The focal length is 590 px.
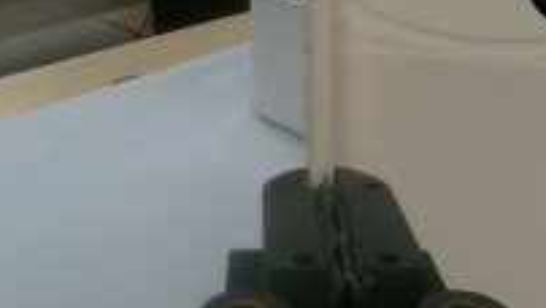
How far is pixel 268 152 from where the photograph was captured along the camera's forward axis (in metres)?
0.386

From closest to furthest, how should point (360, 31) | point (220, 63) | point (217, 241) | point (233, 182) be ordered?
1. point (360, 31)
2. point (217, 241)
3. point (233, 182)
4. point (220, 63)

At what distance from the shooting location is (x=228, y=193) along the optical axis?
0.344 meters

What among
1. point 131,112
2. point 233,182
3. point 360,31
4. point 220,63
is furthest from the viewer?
point 220,63

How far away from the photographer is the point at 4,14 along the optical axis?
59.28 inches

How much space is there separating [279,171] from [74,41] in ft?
4.852

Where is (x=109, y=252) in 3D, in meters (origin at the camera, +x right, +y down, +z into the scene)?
(-0.082, 0.050, 0.293)

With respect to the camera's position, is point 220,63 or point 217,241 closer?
point 217,241

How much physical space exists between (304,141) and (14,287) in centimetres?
20.7

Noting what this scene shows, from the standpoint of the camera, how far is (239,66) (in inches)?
19.32

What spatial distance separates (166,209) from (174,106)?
118mm

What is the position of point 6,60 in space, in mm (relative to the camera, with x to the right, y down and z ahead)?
(-708, -246, 1560)

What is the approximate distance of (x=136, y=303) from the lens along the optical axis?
0.871 ft

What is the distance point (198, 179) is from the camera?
354 millimetres

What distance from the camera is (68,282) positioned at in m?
0.273

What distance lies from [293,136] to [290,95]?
3.2 cm

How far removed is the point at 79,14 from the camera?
1.670 meters

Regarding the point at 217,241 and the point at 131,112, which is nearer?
the point at 217,241

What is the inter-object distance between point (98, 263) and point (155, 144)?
11.4 cm

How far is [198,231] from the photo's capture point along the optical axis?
0.314 meters

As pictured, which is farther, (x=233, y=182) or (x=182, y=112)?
(x=182, y=112)

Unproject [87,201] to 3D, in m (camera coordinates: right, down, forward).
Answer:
(-0.103, 0.027, 0.325)

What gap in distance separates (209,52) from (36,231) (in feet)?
0.983
